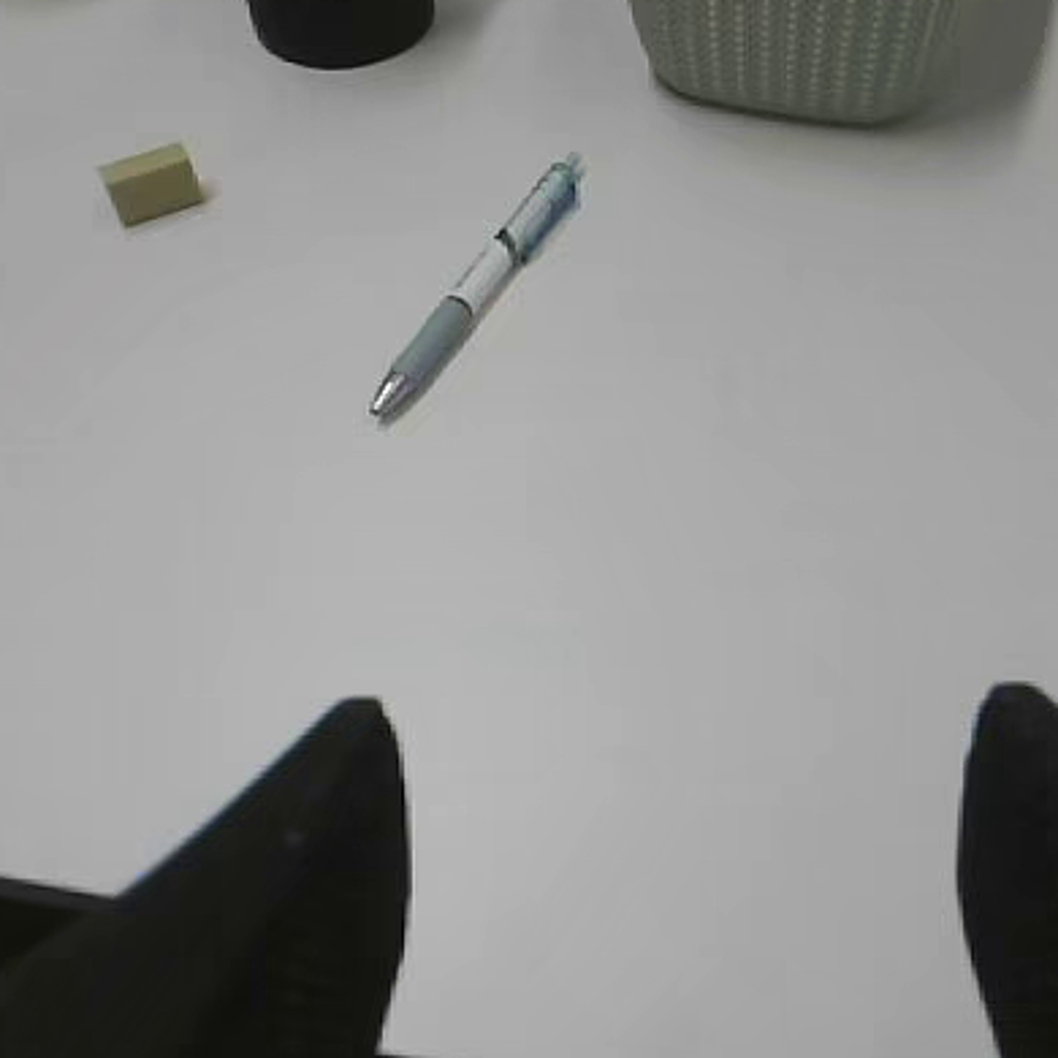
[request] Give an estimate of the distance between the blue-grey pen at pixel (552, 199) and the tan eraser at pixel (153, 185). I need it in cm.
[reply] around 14.6 cm
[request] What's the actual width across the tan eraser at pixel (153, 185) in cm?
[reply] around 3.0 cm
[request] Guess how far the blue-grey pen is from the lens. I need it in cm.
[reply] around 50.0 cm
